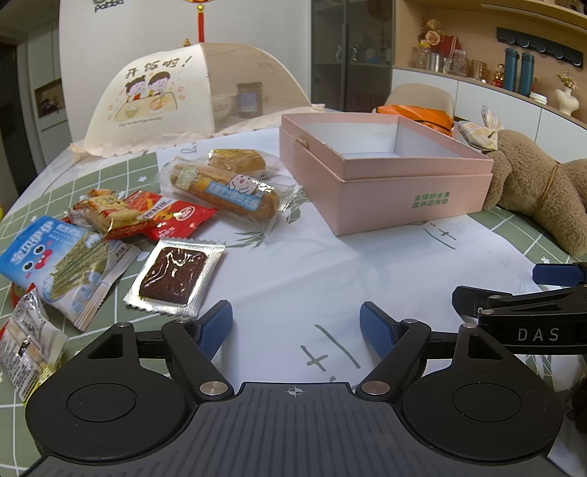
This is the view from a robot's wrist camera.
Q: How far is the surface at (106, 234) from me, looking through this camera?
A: 18.7 centimetres
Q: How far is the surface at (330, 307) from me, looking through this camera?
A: 17.0 centimetres
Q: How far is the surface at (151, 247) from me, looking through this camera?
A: 21.6 centimetres
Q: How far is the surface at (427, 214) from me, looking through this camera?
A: 24.7 centimetres
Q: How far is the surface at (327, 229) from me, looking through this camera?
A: 23.9 centimetres
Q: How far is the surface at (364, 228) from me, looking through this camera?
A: 23.3 centimetres
